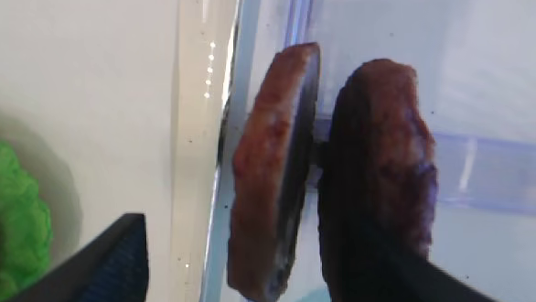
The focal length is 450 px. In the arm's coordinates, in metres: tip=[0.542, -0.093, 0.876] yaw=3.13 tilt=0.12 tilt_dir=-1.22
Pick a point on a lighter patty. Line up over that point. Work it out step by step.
Lighter patty: pixel (267, 202)
Spot straight below the gripper: (244, 242)
Error right in the image ≈ 0.006 m
Error up in the image ≈ 0.014 m
Image right, in the arm's axes = (cos(yaw), sin(yaw)) = (cos(3.13), sin(3.13)) = (-1.000, 0.012)
Image up, in the arm's axes = (-sin(yaw), cos(yaw)) = (-0.012, -1.000)
Move = error right × image right + error up × image up = 0.006 × (-1.000, 0.012) + 0.014 × (-0.012, -1.000) = (-0.006, -0.014) m
New position = tip + move = (0.542, -0.093) + (-0.006, -0.014) = (0.536, -0.107) m
Distance to move = √((-0.006)² + (-0.014)²) = 0.015 m
Already lined up (within 0.02 m)? 0.015 < 0.02, so yes
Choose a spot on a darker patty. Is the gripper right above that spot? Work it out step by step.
Darker patty: pixel (380, 173)
Spot straight below the gripper: (244, 242)
Error right in the image ≈ 0.036 m
Error up in the image ≈ 0.020 m
Image right, in the arm's axes = (cos(yaw), sin(yaw)) = (cos(3.13), sin(3.13)) = (-1.000, 0.012)
Image up, in the arm's axes = (-sin(yaw), cos(yaw)) = (-0.012, -1.000)
Move = error right × image right + error up × image up = 0.036 × (-1.000, 0.012) + 0.020 × (-0.012, -1.000) = (-0.036, -0.020) m
New position = tip + move = (0.542, -0.093) + (-0.036, -0.020) = (0.506, -0.113) m
Distance to move = √((-0.036)² + (-0.020)²) = 0.041 m
Lined up (within 0.02 m)? 0.041 ≥ 0.02, so no
